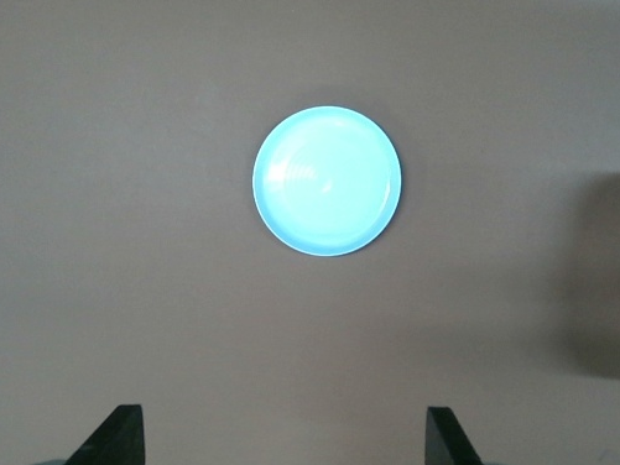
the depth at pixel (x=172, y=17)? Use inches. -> The camera is 25.0 in from pixel (x=172, y=17).
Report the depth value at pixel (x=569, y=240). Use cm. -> 59.2 cm or so.
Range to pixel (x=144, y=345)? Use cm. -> Roughly 65.7 cm.
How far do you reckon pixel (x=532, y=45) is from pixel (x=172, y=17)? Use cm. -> Around 45.5 cm.
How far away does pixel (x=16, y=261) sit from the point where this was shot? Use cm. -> I'd say 67.2 cm.
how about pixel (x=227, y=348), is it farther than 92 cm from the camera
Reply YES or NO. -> NO
